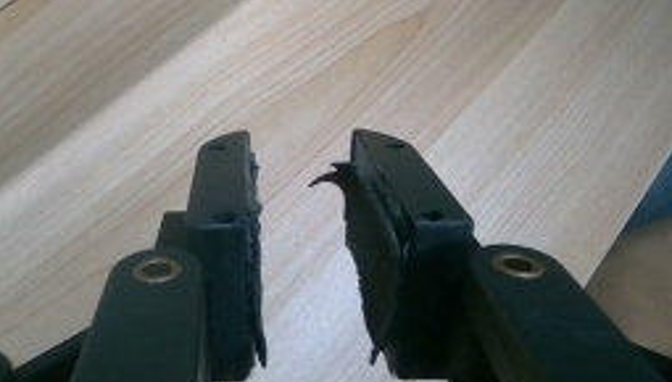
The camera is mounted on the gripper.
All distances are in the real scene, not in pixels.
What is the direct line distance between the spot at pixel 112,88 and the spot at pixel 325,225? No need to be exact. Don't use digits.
three inches
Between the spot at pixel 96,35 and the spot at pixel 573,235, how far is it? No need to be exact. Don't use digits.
eight inches
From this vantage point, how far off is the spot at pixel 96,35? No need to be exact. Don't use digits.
seven inches
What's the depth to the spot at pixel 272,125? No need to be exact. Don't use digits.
eight inches
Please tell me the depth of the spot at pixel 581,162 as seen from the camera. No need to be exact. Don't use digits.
ten inches
